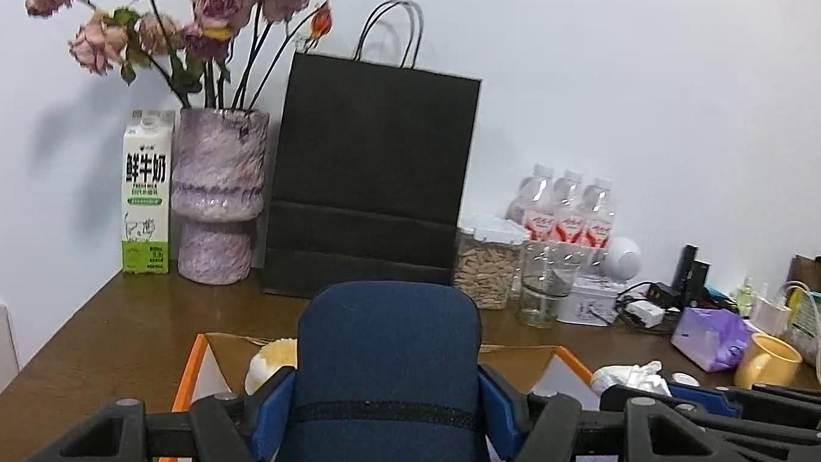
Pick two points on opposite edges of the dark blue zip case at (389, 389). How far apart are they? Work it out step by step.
True size: about 5.6 cm
Endpoints: (292, 392), (478, 387)
Apparent size = sqrt((478 - 292)^2 + (392 - 387)^2) = 186 px
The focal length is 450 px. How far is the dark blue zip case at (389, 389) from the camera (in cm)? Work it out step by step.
Distance = focal length * true size / apparent size = 450 * 5.6 / 186 = 13.5 cm
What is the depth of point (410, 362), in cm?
13.3
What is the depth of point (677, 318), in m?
0.737
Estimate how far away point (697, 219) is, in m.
0.796
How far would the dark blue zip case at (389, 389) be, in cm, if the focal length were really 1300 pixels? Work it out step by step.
Distance = focal length * true size / apparent size = 1300 * 5.6 / 186 = 39.1 cm
